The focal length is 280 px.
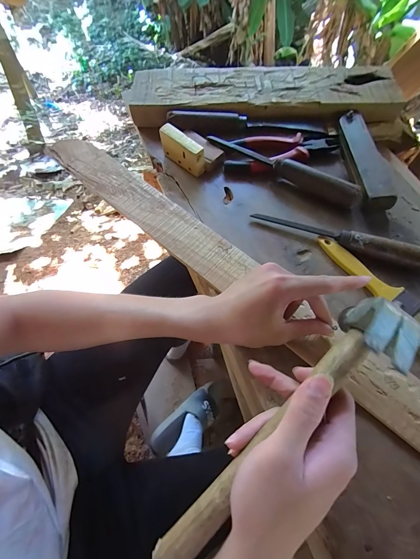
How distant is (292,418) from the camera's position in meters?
0.192

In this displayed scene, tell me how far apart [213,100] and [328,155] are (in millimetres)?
211

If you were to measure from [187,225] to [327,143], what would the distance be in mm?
269

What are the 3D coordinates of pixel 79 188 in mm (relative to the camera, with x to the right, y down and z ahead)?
(-1121, -789, 2377)

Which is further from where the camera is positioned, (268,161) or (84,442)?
(84,442)

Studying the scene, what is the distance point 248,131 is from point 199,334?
349mm

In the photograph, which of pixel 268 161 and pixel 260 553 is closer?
pixel 260 553

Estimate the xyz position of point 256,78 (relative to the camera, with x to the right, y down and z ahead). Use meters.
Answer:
(0.082, -0.352, 0.483)

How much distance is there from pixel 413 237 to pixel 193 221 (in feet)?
1.004

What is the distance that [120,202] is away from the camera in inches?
15.68

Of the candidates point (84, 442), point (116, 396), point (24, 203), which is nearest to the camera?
point (84, 442)

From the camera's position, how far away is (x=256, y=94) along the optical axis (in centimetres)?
46.4

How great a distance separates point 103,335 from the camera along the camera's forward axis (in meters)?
0.327

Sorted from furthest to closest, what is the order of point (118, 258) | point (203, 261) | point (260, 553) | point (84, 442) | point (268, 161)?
point (118, 258) → point (84, 442) → point (268, 161) → point (203, 261) → point (260, 553)

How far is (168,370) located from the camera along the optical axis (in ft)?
3.178

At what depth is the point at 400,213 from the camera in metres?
0.398

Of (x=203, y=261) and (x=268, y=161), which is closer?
(x=203, y=261)

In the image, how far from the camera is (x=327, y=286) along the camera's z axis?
0.837ft

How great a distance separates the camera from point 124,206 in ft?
1.296

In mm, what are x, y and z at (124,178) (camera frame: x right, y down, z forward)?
(-131, -153, 420)

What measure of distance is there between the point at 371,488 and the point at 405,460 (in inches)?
1.70

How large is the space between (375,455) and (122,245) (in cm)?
131.3

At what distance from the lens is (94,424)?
48.6 cm
